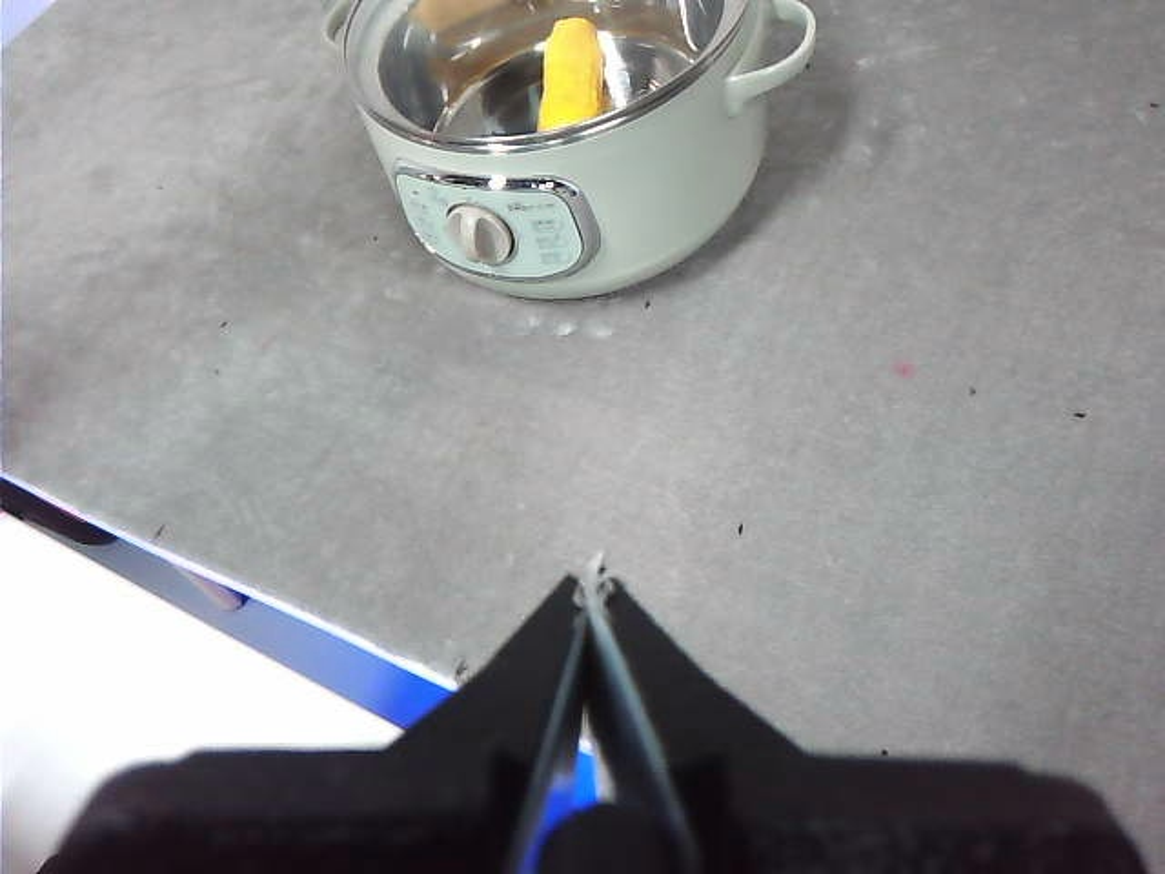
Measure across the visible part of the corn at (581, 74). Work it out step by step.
Real size ~ 3.9 cm
Endpoints: (543, 74), (603, 74)
Size in the image = 603 - 543 = 60 px
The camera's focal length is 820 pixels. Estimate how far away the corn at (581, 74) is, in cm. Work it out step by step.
Distance from the camera = focal length * real size / size in the image = 820 * 3.9 / 60 = 53.3 cm
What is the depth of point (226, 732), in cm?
42.6
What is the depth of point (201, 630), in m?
0.458
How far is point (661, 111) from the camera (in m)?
0.414
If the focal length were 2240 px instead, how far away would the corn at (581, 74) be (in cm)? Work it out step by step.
Distance from the camera = focal length * real size / size in the image = 2240 * 3.9 / 60 = 145.6 cm
